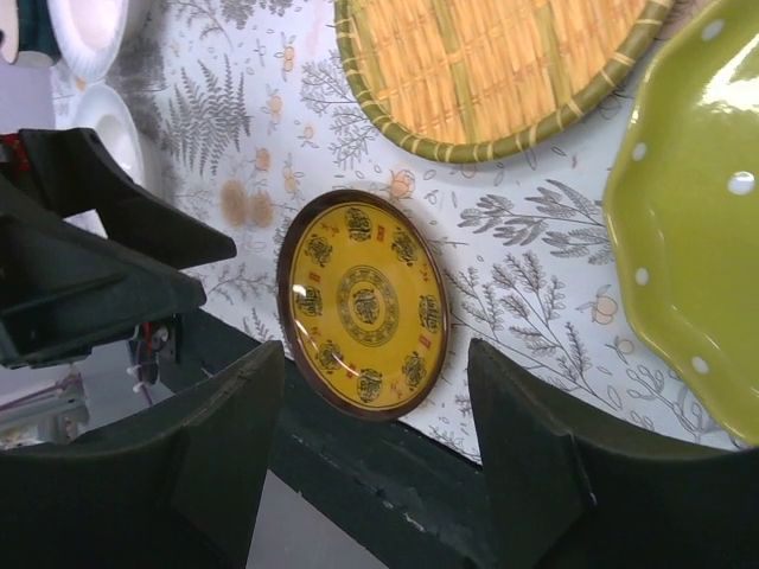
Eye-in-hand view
Which direction, left or right, aligns the end effector with the yellow woven-look plate @ (459, 80)?

right

How far does the arm still need to advance before the fingertips are even with the yellow woven-look plate @ (459, 80) in m?

0.149 m

